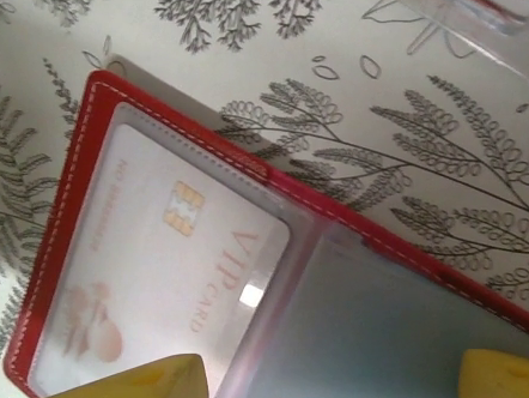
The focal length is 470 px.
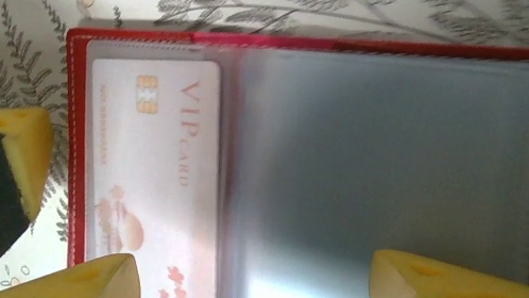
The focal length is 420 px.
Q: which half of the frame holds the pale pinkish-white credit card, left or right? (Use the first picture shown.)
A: left
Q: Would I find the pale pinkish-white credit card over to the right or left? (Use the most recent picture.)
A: left
